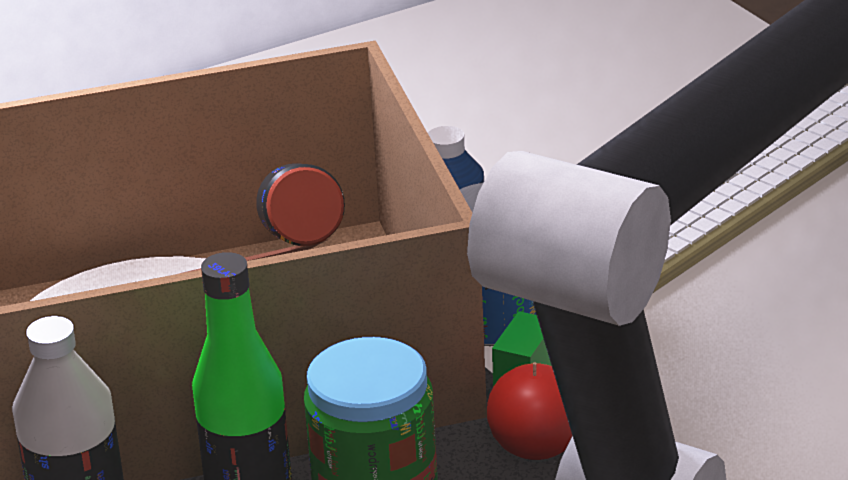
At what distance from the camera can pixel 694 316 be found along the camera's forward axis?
181.2 centimetres

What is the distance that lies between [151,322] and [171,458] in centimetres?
12.0

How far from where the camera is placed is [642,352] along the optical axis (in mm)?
1312

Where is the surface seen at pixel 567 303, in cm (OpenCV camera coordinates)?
(7.7, 3.4, 123.3)

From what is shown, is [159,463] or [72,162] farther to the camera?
[72,162]

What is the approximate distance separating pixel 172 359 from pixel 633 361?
42.3cm

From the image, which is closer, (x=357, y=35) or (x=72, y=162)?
(x=72, y=162)

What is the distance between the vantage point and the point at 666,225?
4.137ft

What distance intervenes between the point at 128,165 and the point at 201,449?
14.98 inches

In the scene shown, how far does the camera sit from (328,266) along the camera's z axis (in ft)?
5.259

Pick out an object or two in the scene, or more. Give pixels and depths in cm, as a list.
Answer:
- jar (300, 204): 171.0 cm

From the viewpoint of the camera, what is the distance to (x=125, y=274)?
6.104 ft

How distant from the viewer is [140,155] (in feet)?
6.075

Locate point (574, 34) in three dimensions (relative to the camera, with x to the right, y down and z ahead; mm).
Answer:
(147, -200, 2228)

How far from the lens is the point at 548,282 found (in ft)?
4.031

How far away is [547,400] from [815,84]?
0.336 meters

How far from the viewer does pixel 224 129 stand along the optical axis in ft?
6.102
